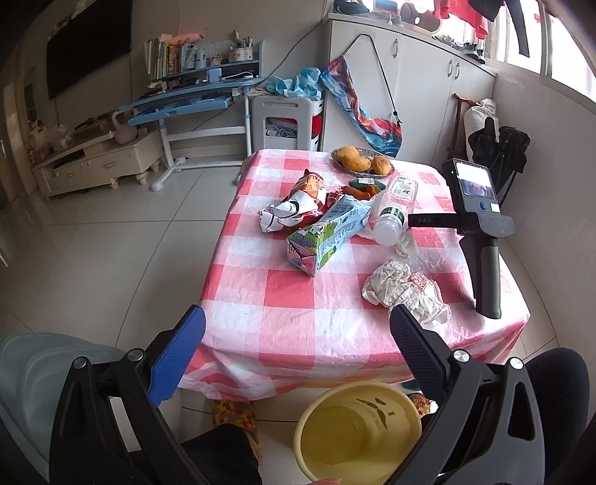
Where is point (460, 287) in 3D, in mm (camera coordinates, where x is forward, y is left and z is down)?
(265, -238, 64)

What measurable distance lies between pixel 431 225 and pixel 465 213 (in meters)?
0.06

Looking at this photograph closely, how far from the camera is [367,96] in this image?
105.6cm

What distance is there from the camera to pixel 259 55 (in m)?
0.98

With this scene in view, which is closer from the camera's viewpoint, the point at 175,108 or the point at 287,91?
the point at 175,108

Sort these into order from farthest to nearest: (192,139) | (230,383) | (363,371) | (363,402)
(192,139)
(363,402)
(230,383)
(363,371)

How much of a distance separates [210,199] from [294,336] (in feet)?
3.56

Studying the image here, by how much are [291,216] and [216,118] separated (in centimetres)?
139.8

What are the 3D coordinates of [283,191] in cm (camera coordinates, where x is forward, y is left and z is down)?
(41.5, 2.4, -9.3)

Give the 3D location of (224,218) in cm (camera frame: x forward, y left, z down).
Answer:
(103.9, 33.7, -11.6)

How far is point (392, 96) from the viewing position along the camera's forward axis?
1.04 meters

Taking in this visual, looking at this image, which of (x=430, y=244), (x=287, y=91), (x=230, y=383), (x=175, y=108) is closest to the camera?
(x=230, y=383)

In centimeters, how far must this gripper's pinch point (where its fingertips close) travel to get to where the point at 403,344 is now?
6.5

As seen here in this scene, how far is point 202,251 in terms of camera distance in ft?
2.90

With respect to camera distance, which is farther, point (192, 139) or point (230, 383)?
point (192, 139)

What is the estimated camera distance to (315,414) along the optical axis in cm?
43.9

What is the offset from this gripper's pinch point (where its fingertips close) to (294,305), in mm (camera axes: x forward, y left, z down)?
(117, 2, 34)

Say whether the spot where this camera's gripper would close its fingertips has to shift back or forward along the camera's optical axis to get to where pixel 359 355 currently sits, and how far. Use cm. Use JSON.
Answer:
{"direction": "forward", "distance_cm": 7.7}

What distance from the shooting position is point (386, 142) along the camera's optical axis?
1.20 metres

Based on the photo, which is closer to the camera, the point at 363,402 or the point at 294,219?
the point at 294,219

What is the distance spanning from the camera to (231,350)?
208mm

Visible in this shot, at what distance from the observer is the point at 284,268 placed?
28.7cm

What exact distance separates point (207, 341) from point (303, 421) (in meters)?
0.21

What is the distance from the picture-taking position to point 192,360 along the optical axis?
0.716 ft

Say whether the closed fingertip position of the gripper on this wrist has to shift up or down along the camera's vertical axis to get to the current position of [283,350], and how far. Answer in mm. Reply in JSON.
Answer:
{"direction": "down", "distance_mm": 71}

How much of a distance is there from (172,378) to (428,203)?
500 millimetres

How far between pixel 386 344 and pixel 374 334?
1.8cm
